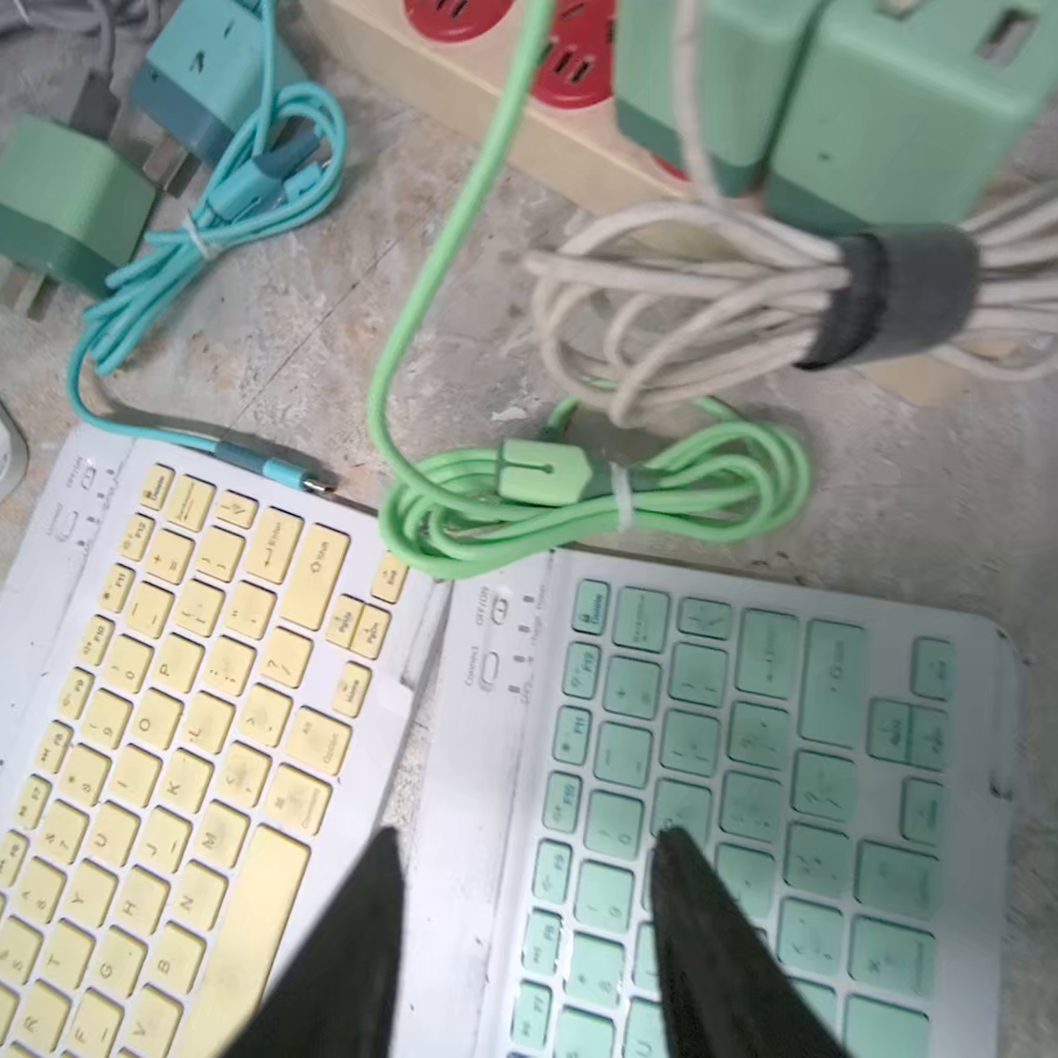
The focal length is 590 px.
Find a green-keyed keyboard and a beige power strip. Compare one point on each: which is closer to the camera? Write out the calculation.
Green-keyed keyboard: pixel (772, 718), depth ≈ 15.8 cm
Beige power strip: pixel (572, 148), depth ≈ 17.9 cm
Compare the depths: 15.8 < 17.9
Closer to the camera: green-keyed keyboard
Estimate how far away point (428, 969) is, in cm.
16.2
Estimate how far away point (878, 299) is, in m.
0.112
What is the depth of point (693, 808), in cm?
15.7
